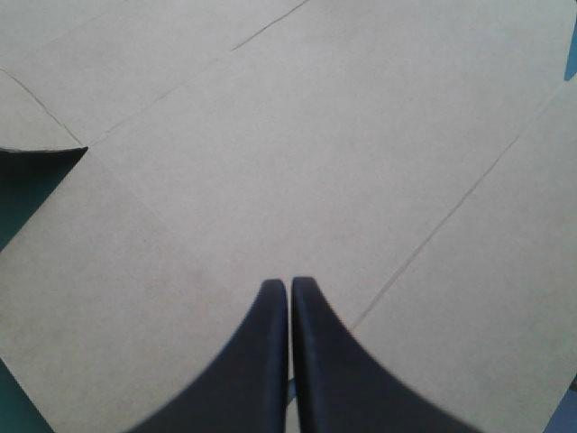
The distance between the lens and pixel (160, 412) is 6.4 cm.
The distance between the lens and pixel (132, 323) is 20.3 cm.
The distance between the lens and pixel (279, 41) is 28.6 cm.
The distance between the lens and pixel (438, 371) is 20.0 cm.
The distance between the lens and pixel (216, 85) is 26.8 cm.
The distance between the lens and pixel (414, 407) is 6.3 cm.
